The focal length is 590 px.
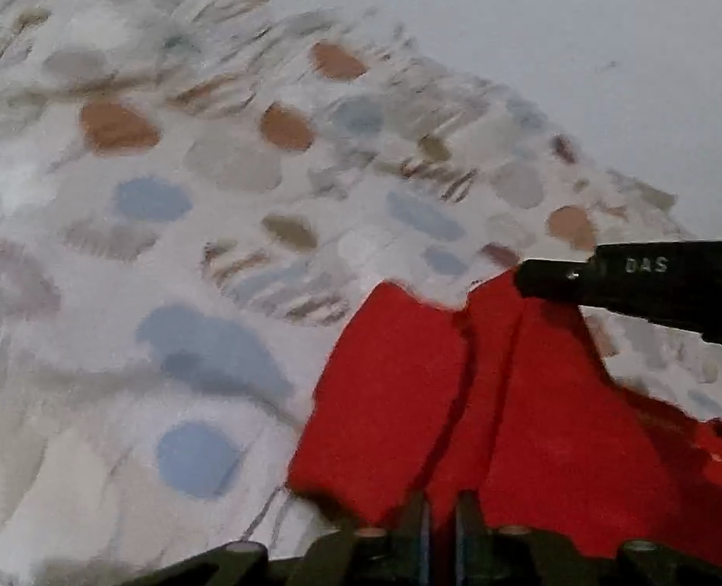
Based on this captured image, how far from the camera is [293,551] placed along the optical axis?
18.0 cm

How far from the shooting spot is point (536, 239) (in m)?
0.525

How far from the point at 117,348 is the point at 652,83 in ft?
4.913

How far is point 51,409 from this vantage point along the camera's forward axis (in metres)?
0.183

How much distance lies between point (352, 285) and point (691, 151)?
140.0 cm

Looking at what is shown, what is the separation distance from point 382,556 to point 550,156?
614 millimetres

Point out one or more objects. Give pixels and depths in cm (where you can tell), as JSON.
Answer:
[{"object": "spotted quilt", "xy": [122, 215], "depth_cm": 30.4}, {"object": "red garment", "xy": [553, 418]}]

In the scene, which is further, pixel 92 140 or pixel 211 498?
pixel 92 140

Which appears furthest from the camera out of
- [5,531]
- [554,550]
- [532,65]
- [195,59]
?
[532,65]

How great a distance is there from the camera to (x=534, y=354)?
0.249m

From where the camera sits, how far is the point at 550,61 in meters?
1.336

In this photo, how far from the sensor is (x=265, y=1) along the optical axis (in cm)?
59.9

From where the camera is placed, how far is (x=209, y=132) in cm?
41.5

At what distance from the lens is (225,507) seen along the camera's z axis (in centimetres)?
18.9

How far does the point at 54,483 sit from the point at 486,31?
1420 mm

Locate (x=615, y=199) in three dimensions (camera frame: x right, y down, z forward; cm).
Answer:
(31.2, -12.3, 67.1)

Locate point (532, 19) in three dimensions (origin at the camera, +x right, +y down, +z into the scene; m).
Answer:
(0.401, -0.698, 1.299)

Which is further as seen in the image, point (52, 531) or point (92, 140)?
point (92, 140)
